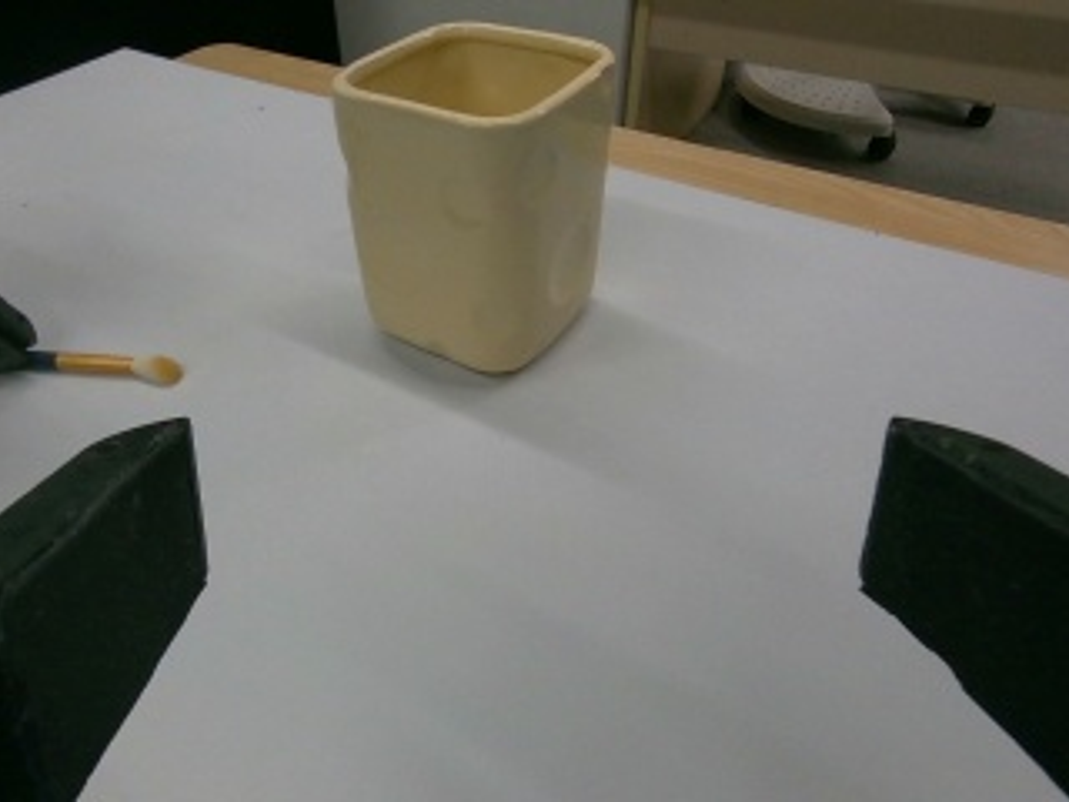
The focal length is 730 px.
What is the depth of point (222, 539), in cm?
24.4
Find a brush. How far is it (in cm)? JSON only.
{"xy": [101, 362], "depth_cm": 30.9}
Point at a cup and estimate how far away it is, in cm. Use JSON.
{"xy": [476, 192], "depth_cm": 23.2}
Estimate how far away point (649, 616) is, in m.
0.217
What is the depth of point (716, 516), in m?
0.242
